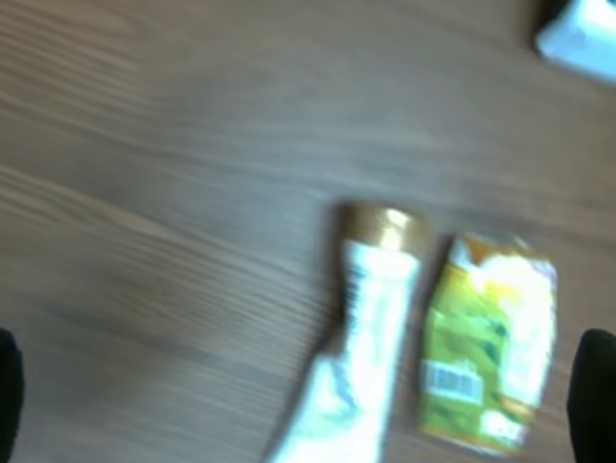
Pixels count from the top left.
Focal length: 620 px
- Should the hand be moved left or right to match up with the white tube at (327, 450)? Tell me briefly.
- To reach the white tube at (327, 450), the hand has to go right.
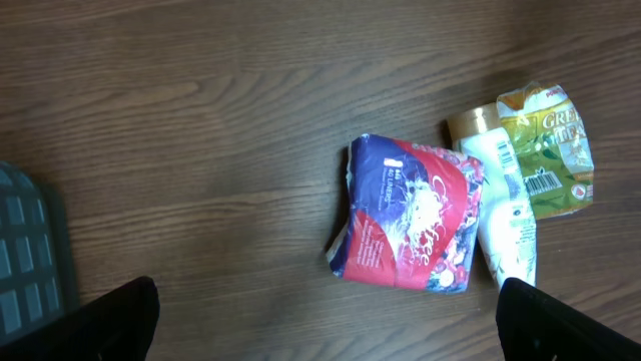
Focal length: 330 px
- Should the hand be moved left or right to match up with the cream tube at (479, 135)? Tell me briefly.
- To reach the cream tube at (479, 135), the hand has to go right.
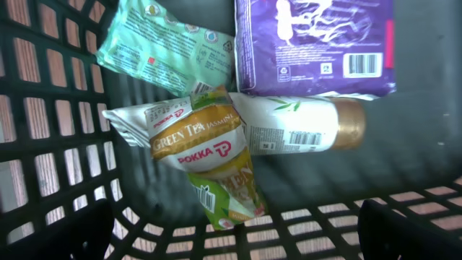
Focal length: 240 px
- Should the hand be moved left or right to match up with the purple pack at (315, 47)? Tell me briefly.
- To reach the purple pack at (315, 47), the hand has to go right.
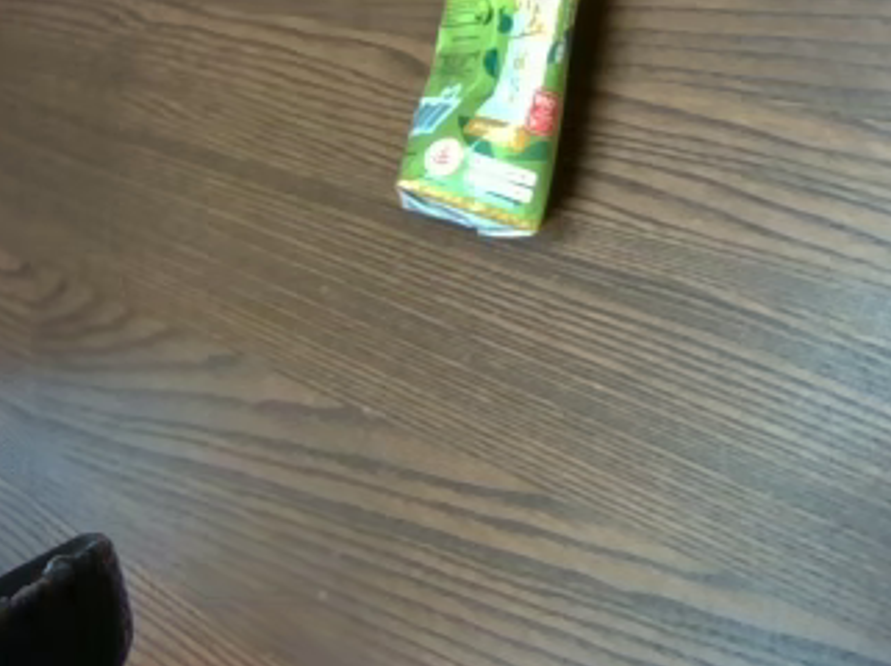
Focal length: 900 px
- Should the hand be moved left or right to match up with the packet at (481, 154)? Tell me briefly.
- To reach the packet at (481, 154), the hand has to go left.
